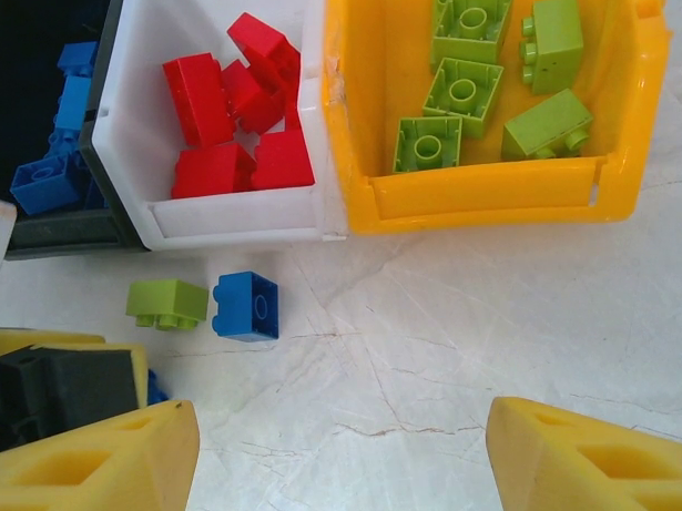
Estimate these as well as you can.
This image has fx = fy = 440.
Q: Which one's nearer, pixel (579, 355) or pixel (196, 172)?
A: pixel (579, 355)
Q: Which one's nearer, pixel (189, 392) or pixel (274, 14)?
A: pixel (189, 392)
Q: Which one's nearer, pixel (670, 480) or pixel (238, 81)?
A: pixel (670, 480)
